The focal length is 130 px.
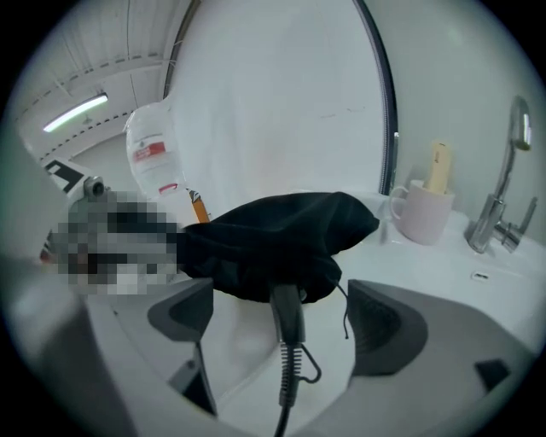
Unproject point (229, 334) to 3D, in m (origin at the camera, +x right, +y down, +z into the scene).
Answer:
(-0.051, 0.132, 0.112)

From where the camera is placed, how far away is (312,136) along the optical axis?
0.306 meters

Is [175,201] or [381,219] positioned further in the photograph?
[175,201]

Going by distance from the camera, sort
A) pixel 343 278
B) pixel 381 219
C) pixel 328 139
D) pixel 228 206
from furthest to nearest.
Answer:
pixel 228 206 > pixel 328 139 > pixel 381 219 > pixel 343 278

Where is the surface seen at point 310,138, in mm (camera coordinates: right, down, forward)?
(97, -214, 312)

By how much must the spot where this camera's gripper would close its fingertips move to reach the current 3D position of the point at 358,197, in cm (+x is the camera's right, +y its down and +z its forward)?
(20.4, -10.0, 16.4)

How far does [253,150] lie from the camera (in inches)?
19.09

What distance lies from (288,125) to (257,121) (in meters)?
0.151

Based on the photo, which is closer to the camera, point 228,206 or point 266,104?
point 266,104

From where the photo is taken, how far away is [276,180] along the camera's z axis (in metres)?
0.458

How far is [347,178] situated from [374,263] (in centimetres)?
20.7

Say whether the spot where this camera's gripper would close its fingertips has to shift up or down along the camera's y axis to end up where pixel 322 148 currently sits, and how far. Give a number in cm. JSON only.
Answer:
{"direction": "up", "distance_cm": 23.3}

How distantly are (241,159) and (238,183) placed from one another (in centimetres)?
13.5

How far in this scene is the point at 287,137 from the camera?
1.182 ft

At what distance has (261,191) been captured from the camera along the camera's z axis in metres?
0.547

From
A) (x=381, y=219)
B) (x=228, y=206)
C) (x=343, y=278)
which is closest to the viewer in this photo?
(x=343, y=278)

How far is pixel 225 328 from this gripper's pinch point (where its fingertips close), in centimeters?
9.3

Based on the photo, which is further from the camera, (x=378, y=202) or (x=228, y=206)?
(x=228, y=206)

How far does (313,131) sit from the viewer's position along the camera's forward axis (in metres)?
0.299

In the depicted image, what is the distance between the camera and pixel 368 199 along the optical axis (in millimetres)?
254

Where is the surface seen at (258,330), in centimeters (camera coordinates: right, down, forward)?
(-1.8, 12.3, 11.3)

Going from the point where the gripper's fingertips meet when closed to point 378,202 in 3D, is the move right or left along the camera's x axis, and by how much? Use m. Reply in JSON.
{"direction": "right", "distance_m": 0.236}

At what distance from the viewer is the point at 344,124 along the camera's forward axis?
0.789ft

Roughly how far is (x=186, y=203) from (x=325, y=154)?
69.3cm

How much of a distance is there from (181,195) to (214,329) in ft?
2.257

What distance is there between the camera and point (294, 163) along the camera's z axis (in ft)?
1.248

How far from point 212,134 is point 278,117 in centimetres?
56.4
